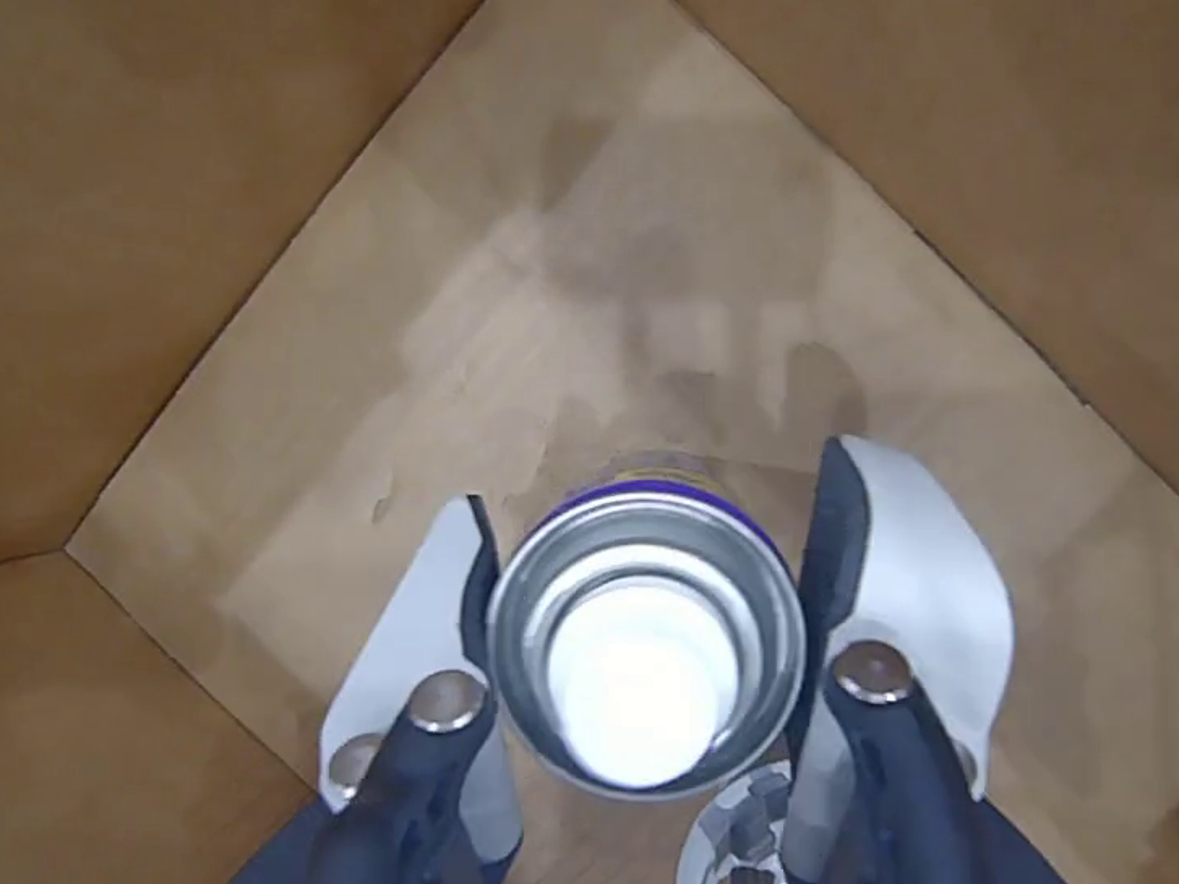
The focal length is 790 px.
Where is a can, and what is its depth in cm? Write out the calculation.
Pixel: (644, 618)
Endpoints: (554, 510), (740, 771)
Span in pixels = √((740 - 554)² + (771 - 510)²) = 320 px
True span ≈ 3.9 cm
Depth = focal length · true span / span in pixels = 790 · 3.9 / 320 = 9.6 cm
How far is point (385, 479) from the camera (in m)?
0.203
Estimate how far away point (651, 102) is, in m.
0.187
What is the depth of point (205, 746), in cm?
20.4
